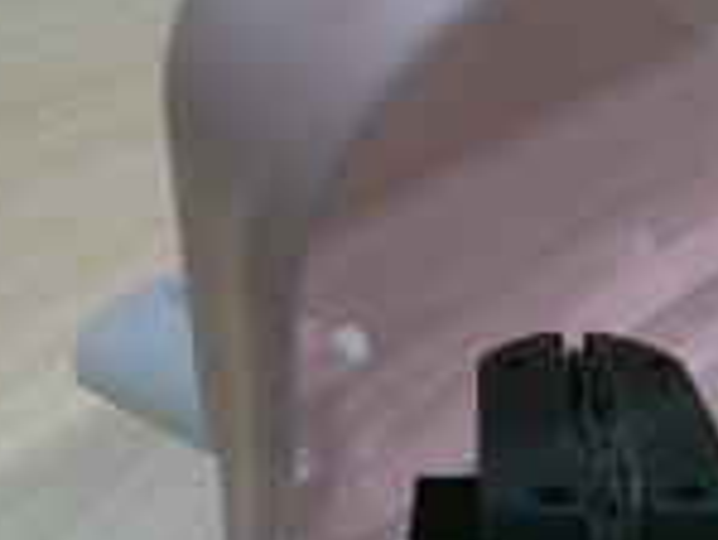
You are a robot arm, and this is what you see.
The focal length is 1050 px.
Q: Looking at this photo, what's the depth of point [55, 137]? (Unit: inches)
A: 17.2in
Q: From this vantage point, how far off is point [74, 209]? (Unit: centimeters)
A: 41.5cm
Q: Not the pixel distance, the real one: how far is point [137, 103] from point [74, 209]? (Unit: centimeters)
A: 6.0cm
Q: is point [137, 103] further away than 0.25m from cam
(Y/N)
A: Y
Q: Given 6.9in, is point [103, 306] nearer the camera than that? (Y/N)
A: N
